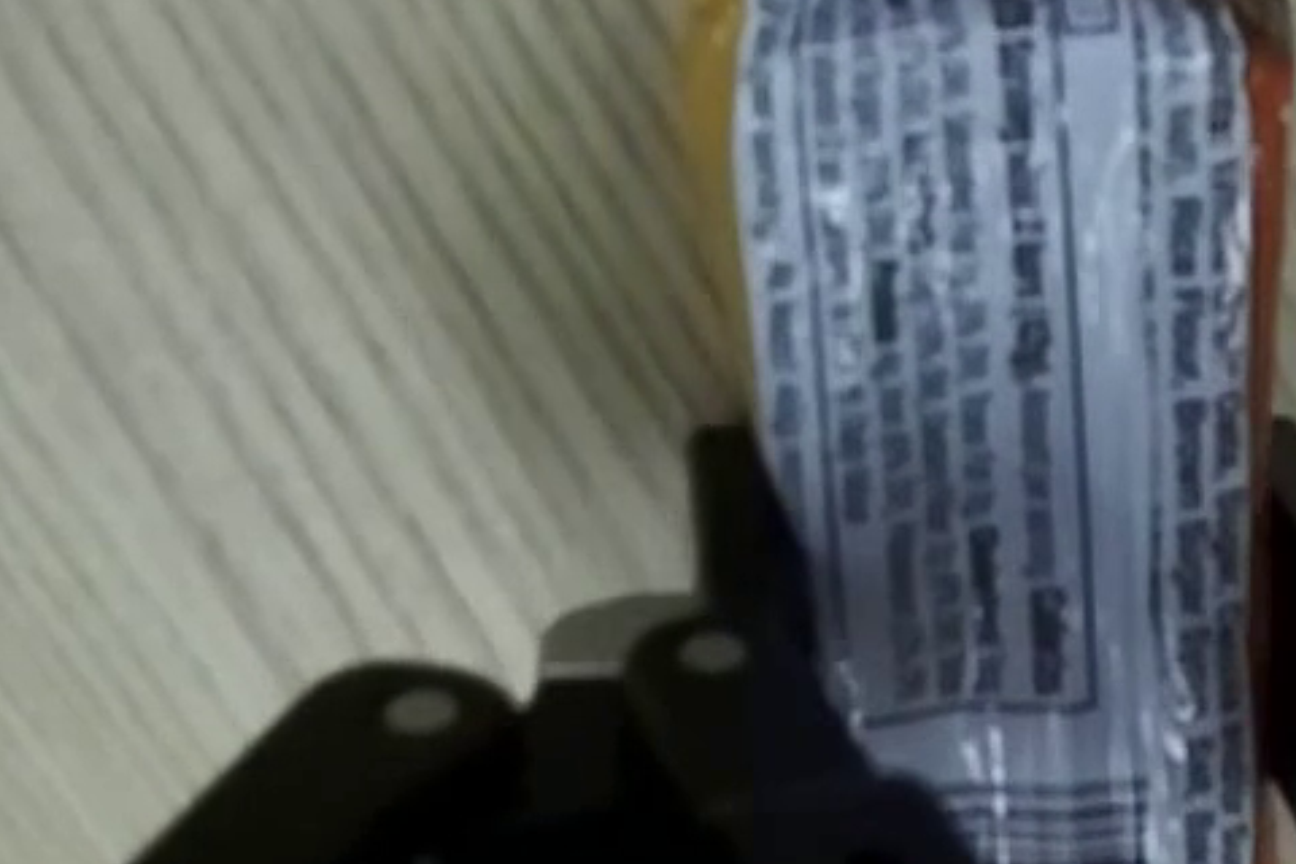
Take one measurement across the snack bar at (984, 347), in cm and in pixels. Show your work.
Real size: about 4.1 cm
Edge pixels: (725, 337), (1272, 359)
Size in the image = sqrt((1272 - 725)^2 + (359 - 337)^2) = 547 px
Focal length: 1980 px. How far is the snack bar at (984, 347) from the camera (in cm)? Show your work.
Distance = focal length * real size / size in the image = 1980 * 4.1 / 547 = 14.8 cm
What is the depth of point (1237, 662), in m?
0.151
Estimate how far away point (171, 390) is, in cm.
17.6
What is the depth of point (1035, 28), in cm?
14.0
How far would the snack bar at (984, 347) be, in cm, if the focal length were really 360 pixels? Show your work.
Distance = focal length * real size / size in the image = 360 * 4.1 / 547 = 2.7 cm
